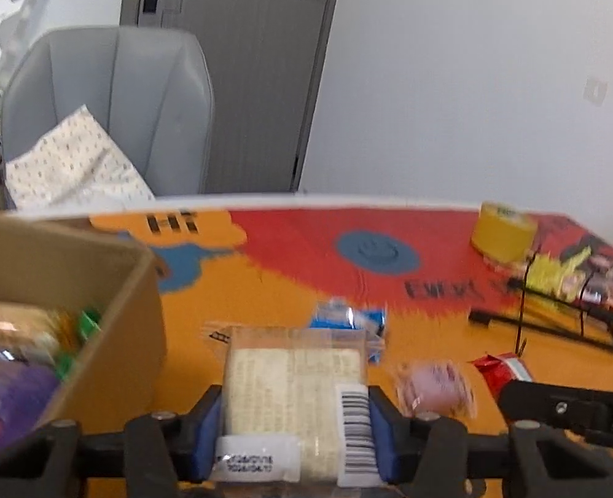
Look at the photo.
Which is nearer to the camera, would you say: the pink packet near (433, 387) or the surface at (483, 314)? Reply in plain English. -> Measured from the camera, the closer of the pink packet near (433, 387) and the surface at (483, 314) is the pink packet near (433, 387).
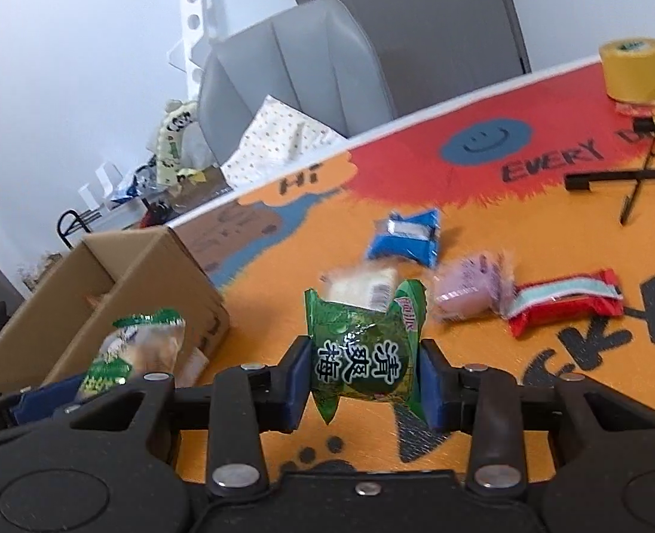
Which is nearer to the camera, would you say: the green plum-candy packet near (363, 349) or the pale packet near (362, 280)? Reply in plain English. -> Measured from the camera, the closer of the green plum-candy packet near (363, 349) and the pale packet near (362, 280) is the green plum-candy packet.
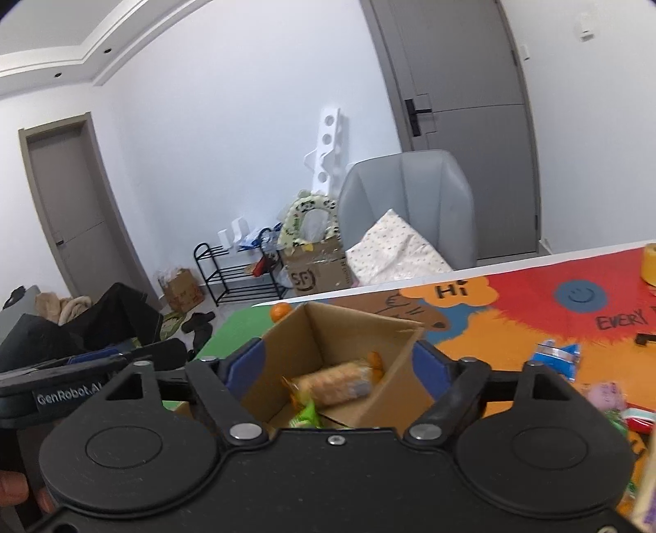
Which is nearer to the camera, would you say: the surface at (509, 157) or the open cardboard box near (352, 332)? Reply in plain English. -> Measured from the camera, the closer of the surface at (509, 157) and the open cardboard box near (352, 332) is the open cardboard box near (352, 332).
